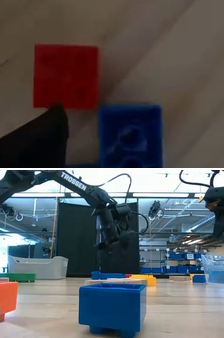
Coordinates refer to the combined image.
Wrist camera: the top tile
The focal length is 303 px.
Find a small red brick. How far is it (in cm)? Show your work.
Pixel: (66, 75)
Edge pixels: (34, 76), (98, 77)
Span in pixels = √((98 - 34)² + (77 - 76)²) = 64 px
Real span ≈ 3.1 cm
Depth = focal length · real span / span in pixels = 303 · 3.1 / 64 = 14.7 cm
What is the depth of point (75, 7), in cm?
16.9
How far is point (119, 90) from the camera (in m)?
0.173
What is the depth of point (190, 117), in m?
0.178
